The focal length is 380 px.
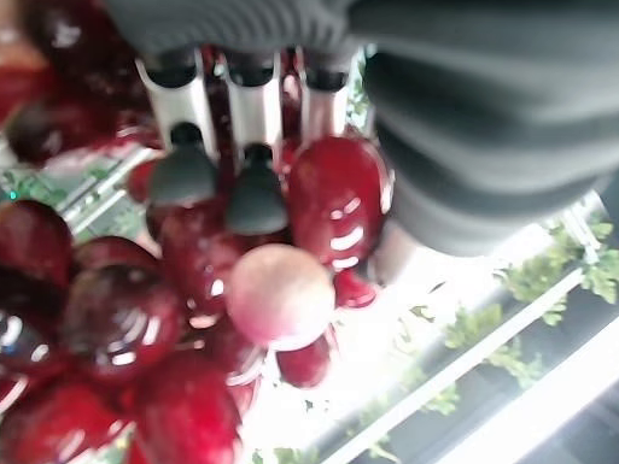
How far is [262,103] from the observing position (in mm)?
121

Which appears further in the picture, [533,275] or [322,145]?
[533,275]

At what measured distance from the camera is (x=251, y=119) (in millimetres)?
125

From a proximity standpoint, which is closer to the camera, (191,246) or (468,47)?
(468,47)

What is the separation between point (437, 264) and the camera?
106 millimetres

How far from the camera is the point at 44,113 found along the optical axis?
0.17m

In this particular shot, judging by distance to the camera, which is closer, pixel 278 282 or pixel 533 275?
pixel 278 282

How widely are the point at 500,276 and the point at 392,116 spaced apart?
1254 millimetres

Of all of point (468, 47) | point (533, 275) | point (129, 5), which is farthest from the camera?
point (533, 275)

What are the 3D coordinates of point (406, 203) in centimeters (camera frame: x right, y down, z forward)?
(2.3, -0.7, 9.3)

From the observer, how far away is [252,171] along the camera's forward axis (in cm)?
12.5

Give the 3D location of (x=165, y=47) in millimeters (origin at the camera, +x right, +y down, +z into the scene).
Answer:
(-34, -43, 94)

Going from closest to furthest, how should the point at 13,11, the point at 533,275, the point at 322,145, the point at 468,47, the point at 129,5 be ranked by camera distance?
the point at 468,47 < the point at 129,5 < the point at 322,145 < the point at 13,11 < the point at 533,275

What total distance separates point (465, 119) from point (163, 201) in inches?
3.32

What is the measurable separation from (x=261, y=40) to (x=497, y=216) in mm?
64

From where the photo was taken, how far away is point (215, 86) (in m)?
0.15

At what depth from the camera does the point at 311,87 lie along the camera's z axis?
5.21 inches

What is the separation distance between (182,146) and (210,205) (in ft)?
0.08

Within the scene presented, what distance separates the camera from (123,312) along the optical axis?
0.356 ft

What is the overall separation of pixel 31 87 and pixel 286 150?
11.1 centimetres

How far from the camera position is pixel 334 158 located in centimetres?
11.1

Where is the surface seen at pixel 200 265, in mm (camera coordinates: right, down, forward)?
(-40, 13, 137)

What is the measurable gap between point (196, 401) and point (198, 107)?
93 mm
